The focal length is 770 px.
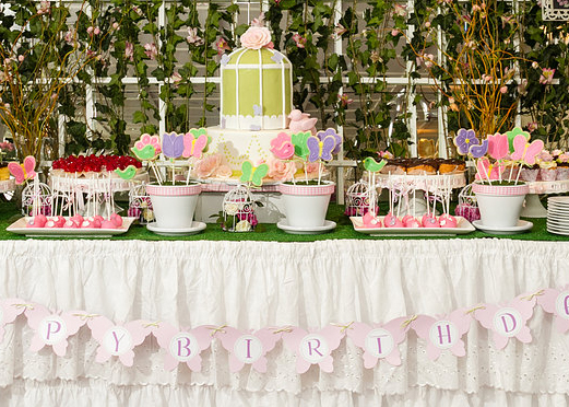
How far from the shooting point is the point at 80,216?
261 centimetres

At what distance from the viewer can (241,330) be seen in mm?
2420

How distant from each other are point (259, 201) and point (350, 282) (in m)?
0.62

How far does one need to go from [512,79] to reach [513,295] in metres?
1.35

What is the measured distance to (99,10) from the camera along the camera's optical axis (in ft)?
11.2

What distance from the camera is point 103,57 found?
3.49 meters

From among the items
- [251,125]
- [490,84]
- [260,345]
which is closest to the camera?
[260,345]

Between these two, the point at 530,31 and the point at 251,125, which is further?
the point at 530,31

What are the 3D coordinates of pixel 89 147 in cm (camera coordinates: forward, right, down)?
(349, -90, -26)

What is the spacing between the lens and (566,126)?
3.56 meters

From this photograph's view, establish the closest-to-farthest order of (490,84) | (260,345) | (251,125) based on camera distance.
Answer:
1. (260,345)
2. (251,125)
3. (490,84)

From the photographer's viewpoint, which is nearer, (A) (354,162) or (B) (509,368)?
(B) (509,368)

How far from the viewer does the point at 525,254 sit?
98.4 inches

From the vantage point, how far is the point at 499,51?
3.39 m

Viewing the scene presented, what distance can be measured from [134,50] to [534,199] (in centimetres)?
181

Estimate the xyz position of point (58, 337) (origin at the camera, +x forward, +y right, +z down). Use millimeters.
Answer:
(2374, -702, 415)

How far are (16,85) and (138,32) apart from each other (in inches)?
23.4

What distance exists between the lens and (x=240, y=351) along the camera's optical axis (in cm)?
240

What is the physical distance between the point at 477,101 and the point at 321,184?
1.17m

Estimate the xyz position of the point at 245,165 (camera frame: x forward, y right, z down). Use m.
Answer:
(2.55, -0.13, -0.12)

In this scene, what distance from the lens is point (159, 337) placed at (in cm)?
239

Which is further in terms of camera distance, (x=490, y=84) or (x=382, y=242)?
(x=490, y=84)

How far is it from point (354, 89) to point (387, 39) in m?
0.26
